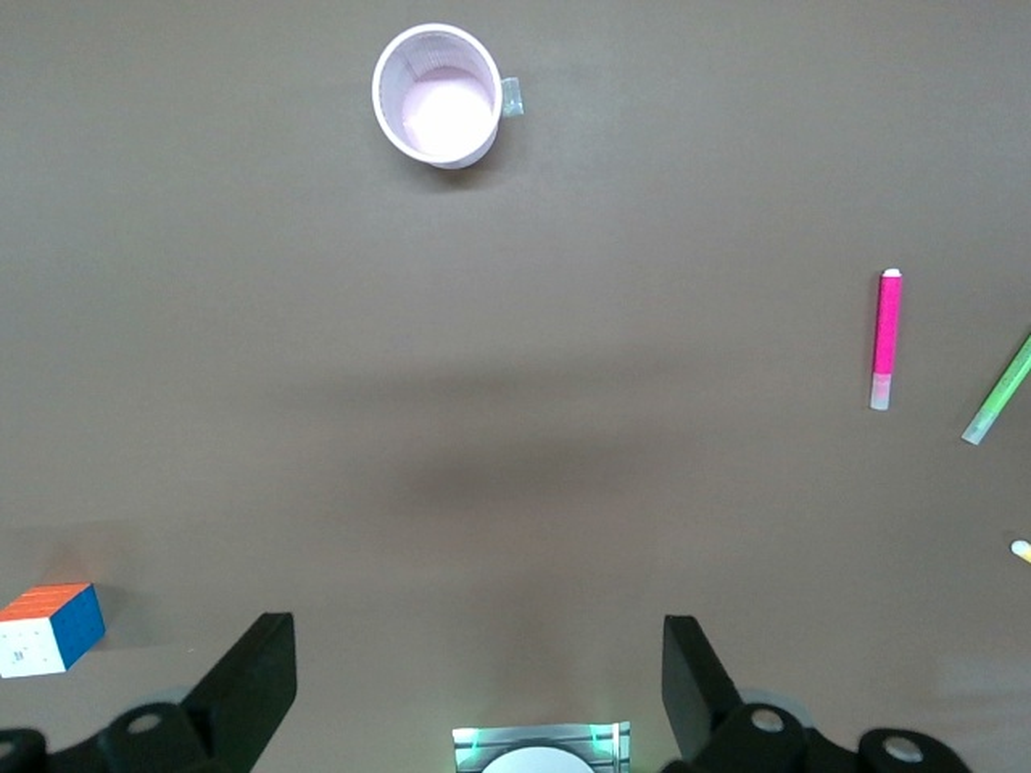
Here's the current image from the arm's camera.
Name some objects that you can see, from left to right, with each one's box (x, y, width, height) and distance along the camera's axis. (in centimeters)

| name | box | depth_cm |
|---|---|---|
| rubik's cube | [0, 583, 105, 95] | 56.5 |
| pink marker | [870, 269, 32, 142] | 56.2 |

